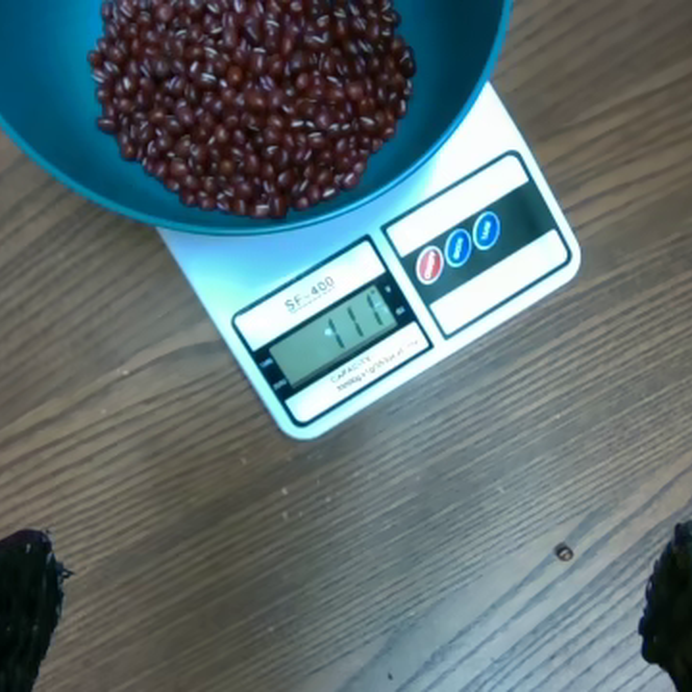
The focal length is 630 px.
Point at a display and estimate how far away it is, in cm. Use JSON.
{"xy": [356, 323], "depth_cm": 26.5}
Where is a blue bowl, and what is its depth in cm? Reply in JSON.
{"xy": [24, 39], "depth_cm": 20.6}
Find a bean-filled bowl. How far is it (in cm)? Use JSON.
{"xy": [233, 116], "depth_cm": 22.3}
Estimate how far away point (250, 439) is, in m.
0.279
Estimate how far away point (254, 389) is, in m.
0.279
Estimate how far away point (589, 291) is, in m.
0.291
